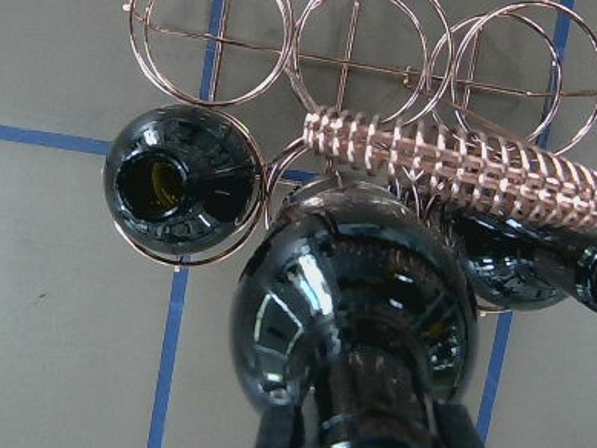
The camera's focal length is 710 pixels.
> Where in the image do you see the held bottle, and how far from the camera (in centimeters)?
x=352, y=309, 17.6cm
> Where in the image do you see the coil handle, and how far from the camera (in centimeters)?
x=474, y=163, 17.7cm
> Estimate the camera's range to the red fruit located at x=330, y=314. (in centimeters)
This image doesn't seem to have a red fruit in it.
